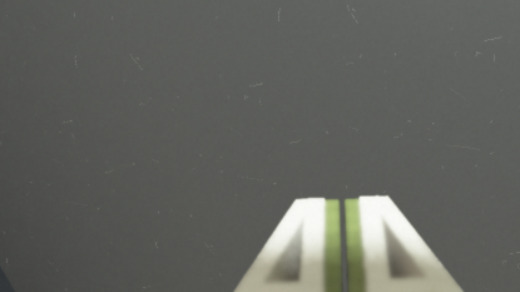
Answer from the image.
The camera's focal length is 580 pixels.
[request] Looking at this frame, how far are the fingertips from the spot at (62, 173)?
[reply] About 0.423 metres
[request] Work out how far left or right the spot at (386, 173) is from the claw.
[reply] 0.039 metres right
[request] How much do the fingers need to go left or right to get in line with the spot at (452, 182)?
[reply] 0.083 metres right
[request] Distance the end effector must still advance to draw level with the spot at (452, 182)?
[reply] About 0.262 metres
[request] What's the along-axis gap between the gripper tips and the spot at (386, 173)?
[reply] About 0.271 metres
